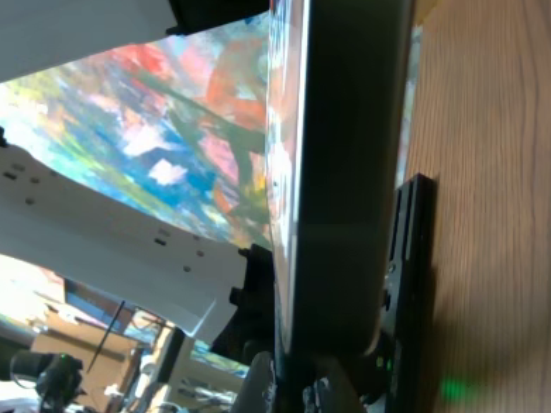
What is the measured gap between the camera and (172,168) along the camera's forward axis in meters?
1.282

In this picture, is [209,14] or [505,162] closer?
[209,14]

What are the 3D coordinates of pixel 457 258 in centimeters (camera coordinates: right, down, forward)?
(15.5, 4.4, 38.7)

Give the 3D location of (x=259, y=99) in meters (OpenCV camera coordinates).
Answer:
(-0.032, -0.226, 0.971)

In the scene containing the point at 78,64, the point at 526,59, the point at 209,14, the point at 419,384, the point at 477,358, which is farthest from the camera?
the point at 78,64

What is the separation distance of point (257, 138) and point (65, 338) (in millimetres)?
3019

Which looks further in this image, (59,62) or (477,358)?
(477,358)

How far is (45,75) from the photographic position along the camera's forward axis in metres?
1.125

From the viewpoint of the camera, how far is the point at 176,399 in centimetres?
138.9

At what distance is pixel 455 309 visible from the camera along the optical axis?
361mm

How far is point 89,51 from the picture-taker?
222 millimetres

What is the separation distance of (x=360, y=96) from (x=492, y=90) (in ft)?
1.427

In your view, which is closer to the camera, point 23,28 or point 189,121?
point 23,28

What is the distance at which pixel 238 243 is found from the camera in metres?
1.521

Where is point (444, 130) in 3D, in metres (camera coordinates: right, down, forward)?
(0.186, -0.084, 0.502)

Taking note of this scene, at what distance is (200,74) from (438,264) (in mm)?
712

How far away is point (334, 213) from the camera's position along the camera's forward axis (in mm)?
75

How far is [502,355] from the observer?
11.75 inches

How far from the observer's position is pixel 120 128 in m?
1.207

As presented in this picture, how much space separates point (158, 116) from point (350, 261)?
3.620 feet

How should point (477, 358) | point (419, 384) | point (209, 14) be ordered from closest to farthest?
point (209, 14), point (477, 358), point (419, 384)

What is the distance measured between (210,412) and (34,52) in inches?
55.08

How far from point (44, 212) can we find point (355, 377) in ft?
0.837
